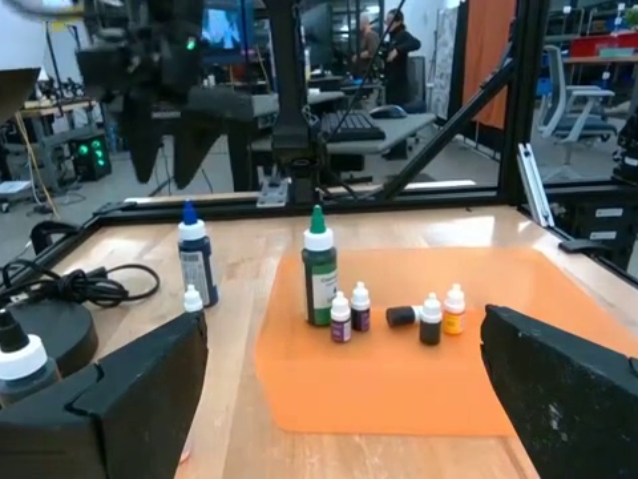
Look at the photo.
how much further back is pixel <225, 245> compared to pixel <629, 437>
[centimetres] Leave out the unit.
56.3
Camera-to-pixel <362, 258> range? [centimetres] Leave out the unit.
55.8
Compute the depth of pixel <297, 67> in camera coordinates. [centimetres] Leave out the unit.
65.8
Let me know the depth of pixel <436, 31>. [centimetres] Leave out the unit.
435.8
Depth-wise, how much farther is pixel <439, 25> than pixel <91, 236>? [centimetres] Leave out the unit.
365.9
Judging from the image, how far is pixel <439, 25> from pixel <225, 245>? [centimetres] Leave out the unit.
448.8
